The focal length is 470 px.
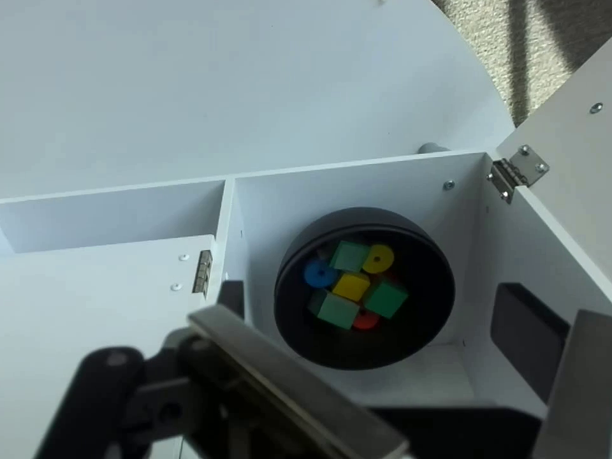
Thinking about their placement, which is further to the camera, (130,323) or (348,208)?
(348,208)

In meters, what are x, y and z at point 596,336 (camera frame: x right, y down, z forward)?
(0.069, 0.026, 0.115)

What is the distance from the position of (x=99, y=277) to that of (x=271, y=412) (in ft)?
0.924

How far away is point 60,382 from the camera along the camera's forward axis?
25.4 centimetres

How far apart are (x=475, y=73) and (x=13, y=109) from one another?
455 millimetres

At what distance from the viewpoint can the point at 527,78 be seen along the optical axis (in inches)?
50.57

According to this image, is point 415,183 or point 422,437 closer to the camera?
point 422,437

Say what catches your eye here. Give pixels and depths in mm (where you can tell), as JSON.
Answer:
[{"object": "blue disc", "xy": [320, 272], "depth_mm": 393}, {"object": "yellow disc", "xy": [378, 259], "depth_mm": 387}, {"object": "round black bowl", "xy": [368, 216], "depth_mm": 376}, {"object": "yellow block", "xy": [350, 287]}]

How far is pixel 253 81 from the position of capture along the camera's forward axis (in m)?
0.448

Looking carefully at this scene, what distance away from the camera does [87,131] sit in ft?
1.543

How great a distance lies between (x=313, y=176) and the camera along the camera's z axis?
1.301ft

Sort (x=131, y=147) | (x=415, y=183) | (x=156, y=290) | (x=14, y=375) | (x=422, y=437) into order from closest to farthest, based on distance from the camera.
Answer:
(x=422, y=437) < (x=14, y=375) < (x=156, y=290) < (x=415, y=183) < (x=131, y=147)

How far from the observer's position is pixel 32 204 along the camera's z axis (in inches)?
16.97

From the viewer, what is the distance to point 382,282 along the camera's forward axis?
39.2 cm

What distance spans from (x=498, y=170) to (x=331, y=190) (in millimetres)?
133

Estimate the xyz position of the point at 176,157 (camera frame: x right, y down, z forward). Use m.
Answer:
(-0.137, -0.077, 0.489)

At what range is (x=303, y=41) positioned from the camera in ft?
1.411
